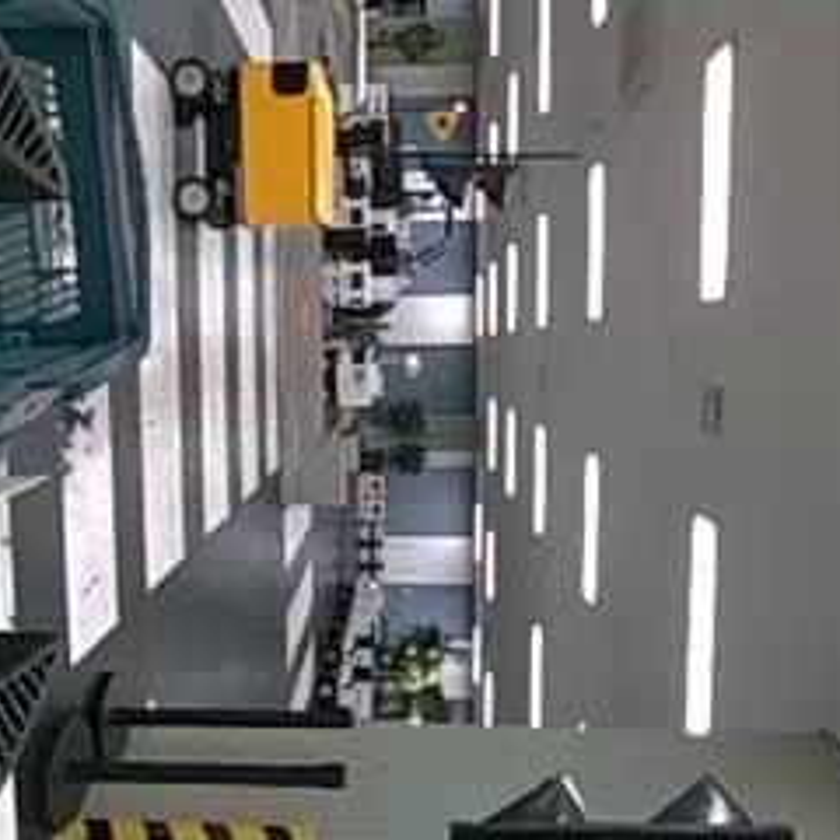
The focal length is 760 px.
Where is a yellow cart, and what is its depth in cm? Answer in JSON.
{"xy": [260, 106], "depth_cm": 342.8}
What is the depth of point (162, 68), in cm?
335.4
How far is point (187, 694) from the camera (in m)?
3.727
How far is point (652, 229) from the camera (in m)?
4.860
